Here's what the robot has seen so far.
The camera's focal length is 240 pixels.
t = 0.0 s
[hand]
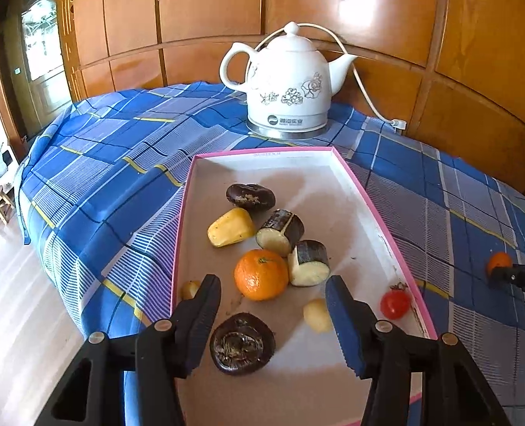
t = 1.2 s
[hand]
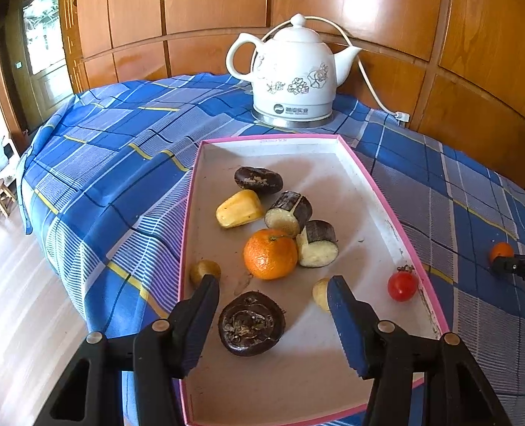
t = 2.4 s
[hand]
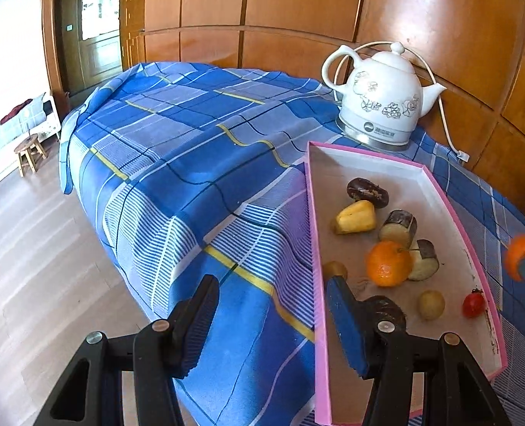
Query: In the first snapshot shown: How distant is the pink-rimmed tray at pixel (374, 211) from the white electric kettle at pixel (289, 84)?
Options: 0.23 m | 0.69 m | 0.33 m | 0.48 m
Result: 0.23 m
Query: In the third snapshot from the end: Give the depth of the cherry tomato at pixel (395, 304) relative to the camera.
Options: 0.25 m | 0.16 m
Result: 0.16 m
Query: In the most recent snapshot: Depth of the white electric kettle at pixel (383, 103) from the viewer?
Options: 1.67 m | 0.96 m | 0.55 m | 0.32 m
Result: 0.32 m
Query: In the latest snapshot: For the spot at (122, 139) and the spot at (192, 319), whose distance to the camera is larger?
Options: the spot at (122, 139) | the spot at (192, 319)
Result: the spot at (122, 139)
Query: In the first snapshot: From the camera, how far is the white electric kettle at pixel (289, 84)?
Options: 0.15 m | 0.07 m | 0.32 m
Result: 0.32 m
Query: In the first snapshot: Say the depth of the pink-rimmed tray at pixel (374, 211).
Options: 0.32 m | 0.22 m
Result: 0.22 m
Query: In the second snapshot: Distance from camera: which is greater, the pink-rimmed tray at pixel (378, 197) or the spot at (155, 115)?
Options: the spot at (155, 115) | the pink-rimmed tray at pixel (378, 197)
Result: the spot at (155, 115)
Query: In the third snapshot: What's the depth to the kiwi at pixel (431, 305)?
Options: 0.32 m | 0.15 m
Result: 0.15 m
